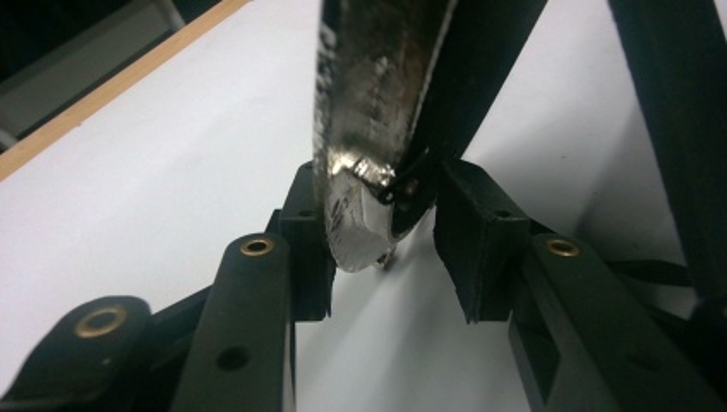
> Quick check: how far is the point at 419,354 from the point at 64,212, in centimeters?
22.6cm
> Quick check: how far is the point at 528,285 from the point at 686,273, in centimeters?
7.5cm
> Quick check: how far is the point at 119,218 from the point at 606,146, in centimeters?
25.1cm
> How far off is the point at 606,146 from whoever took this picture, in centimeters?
16.4cm
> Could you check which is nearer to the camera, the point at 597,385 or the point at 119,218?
the point at 597,385
